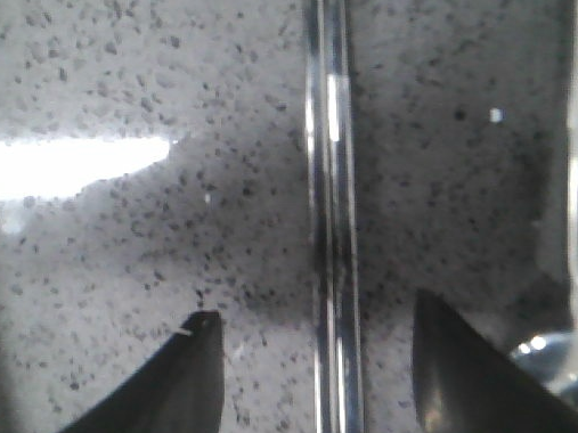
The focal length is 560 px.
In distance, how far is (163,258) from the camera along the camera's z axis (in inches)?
5.55

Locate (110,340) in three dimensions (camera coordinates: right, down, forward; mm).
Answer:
(-45, 31, 147)

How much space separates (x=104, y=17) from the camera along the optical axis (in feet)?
0.403

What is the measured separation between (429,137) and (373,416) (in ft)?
0.262

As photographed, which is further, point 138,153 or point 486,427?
point 138,153

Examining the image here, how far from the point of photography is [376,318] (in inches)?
5.90

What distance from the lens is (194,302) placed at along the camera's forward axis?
0.476ft

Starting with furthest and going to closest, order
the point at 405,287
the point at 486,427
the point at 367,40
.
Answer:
the point at 405,287
the point at 367,40
the point at 486,427

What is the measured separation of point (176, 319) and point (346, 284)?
44 mm

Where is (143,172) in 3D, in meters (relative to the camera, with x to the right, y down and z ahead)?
(-0.034, -0.010, 0.134)

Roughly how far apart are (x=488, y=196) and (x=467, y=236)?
1.2 centimetres

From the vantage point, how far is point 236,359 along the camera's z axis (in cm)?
15.1

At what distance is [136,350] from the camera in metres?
0.148

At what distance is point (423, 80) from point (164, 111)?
61 millimetres

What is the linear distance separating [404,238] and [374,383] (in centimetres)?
4.3

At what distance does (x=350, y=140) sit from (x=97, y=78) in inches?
2.33

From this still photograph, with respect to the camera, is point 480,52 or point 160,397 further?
point 480,52

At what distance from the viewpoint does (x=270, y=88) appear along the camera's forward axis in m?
0.130

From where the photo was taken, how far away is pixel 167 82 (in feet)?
0.420

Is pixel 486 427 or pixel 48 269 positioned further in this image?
pixel 48 269

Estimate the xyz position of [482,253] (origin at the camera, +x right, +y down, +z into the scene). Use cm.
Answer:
(5.1, 1.0, 14.6)

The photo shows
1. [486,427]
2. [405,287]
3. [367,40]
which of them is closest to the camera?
[486,427]

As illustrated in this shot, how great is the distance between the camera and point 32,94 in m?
0.127
